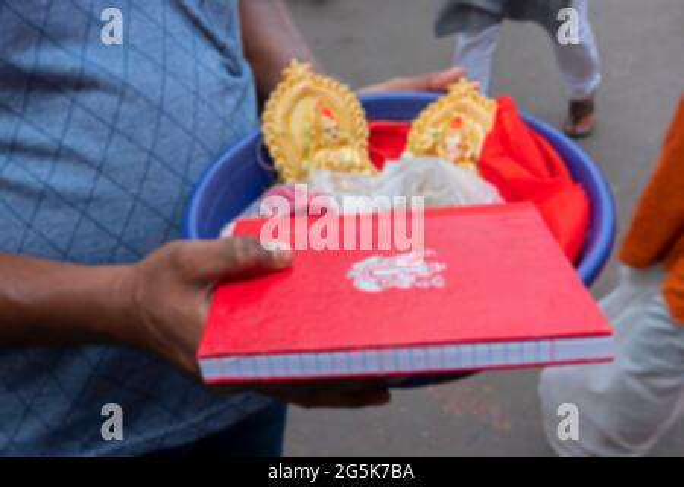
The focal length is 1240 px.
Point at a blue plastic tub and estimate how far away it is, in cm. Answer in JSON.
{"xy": [257, 178], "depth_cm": 114.7}
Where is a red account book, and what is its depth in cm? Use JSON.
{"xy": [411, 308], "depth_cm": 82.5}
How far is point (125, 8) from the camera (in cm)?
96.0
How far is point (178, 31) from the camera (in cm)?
99.2
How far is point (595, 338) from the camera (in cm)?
79.1
